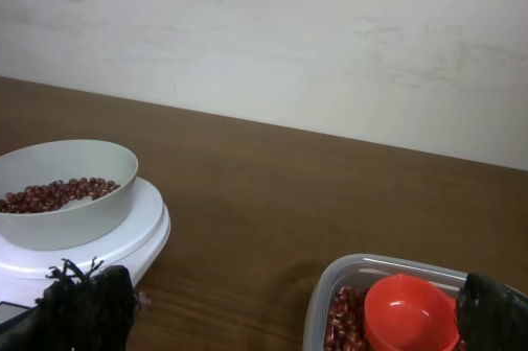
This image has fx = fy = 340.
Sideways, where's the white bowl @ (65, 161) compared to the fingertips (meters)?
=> Roughly 0.234 meters to the left.
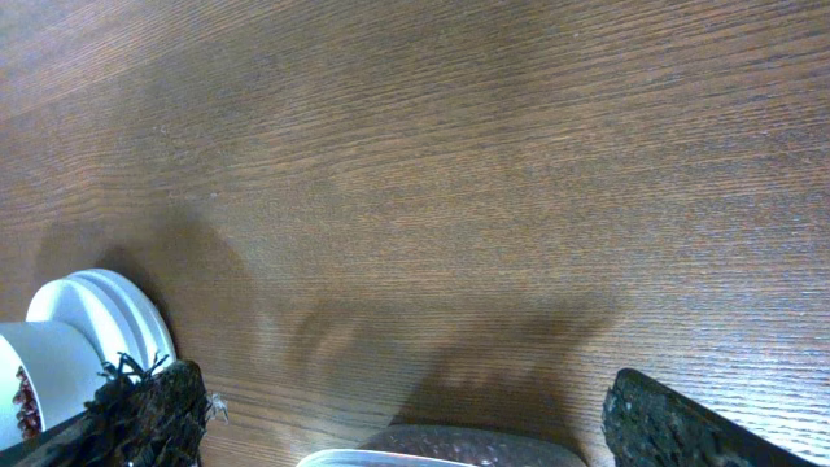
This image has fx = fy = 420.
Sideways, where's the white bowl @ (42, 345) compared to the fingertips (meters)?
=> Roughly 0.243 meters to the left.
